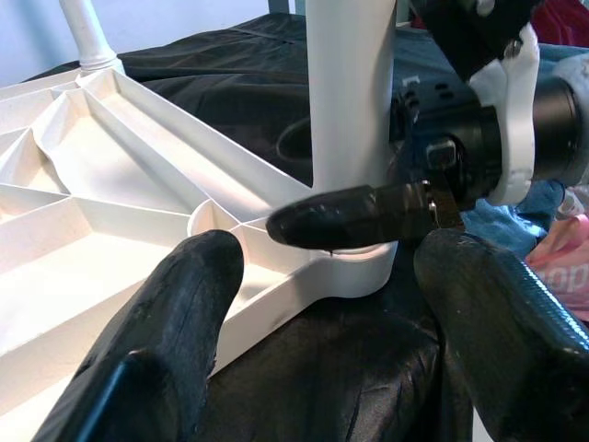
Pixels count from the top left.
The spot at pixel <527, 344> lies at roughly 0.060 metres from the camera.
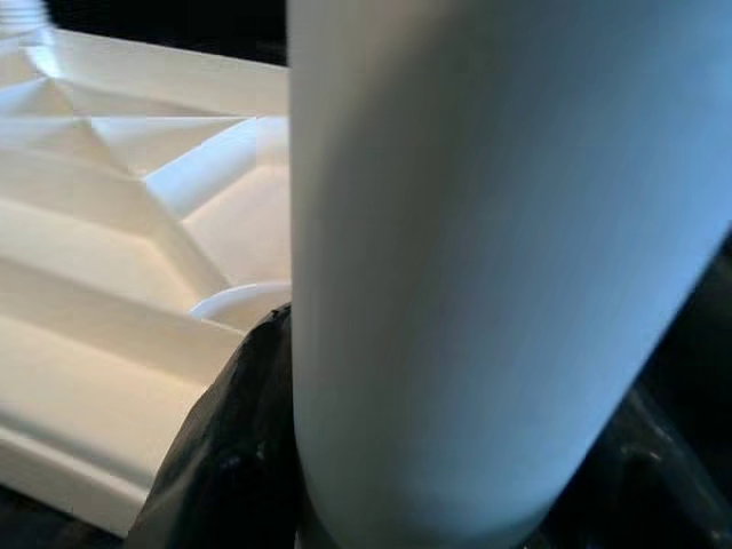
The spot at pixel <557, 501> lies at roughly 0.060 metres from the camera.
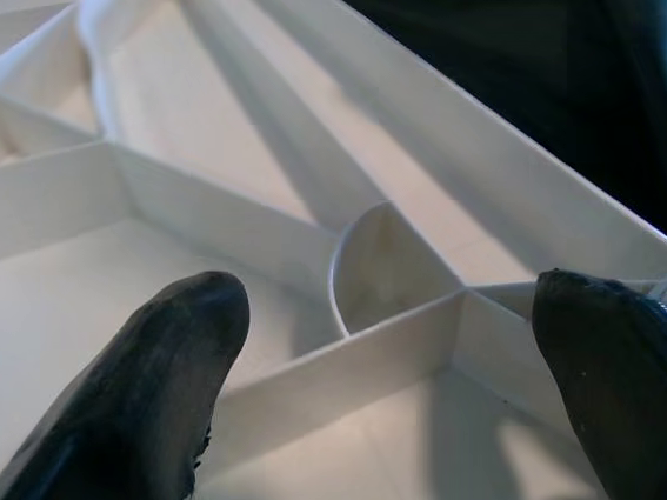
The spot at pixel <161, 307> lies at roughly 0.077 metres from the camera.
